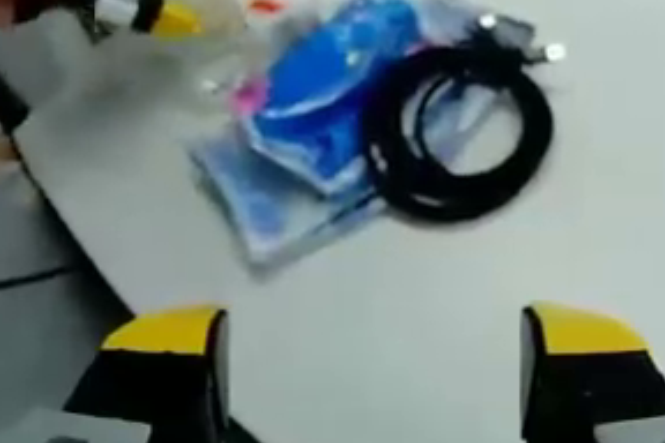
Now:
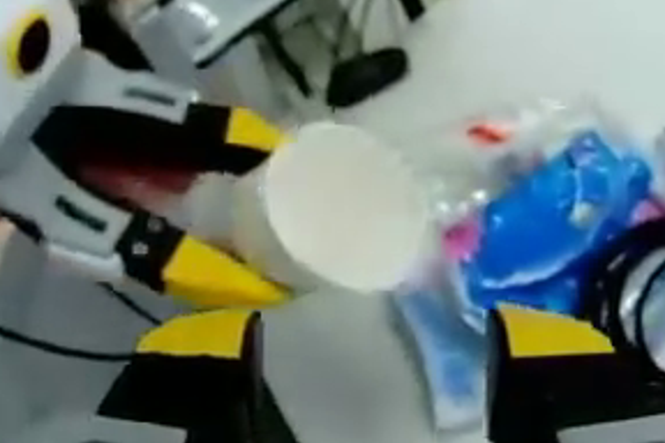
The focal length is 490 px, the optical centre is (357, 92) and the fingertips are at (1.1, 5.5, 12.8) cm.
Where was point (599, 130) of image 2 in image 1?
out of view
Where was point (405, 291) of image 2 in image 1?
[204, 144]
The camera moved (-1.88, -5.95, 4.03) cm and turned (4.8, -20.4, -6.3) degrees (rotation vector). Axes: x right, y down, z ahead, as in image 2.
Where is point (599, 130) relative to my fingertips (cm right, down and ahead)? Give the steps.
In image 1: out of view, so can't triangulate
Estimated depth ≈ 28.7 cm
Right of the camera ≈ 15.5 cm
Down from the camera ≈ 2.4 cm
From the fingertips = (right, down, depth) − fingertips = (15.5, 2.4, 28.7) − (1.1, 5.5, 12.8) = (14.4, -3.1, 15.9) cm
If I closed now, would that point be between the fingertips? no
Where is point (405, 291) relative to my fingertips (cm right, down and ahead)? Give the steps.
In image 1: (204, 144)
Lens distortion: too large to triangulate
Estimated depth ≈ 26.9 cm
Right of the camera ≈ 2.8 cm
Down from the camera ≈ 11.7 cm
From the fingertips = (right, down, depth) − fingertips = (2.8, 11.7, 26.9) − (1.1, 5.5, 12.8) = (1.7, 6.2, 14.1) cm
If I closed now, would that point be between the fingertips? no
